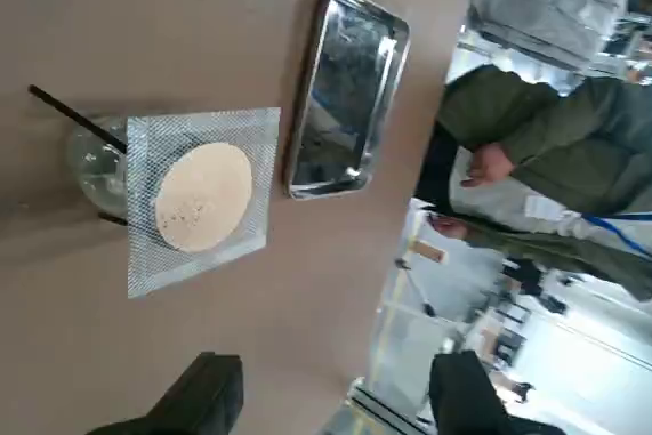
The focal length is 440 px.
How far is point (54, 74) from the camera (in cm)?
31.4
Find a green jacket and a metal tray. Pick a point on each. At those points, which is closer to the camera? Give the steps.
Green jacket: at (608, 148), depth ≈ 89.9 cm
Metal tray: at (359, 50), depth ≈ 59.8 cm
Depths: 59.8 < 89.9
Answer: metal tray
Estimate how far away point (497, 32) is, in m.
1.626
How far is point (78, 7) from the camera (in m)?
0.312
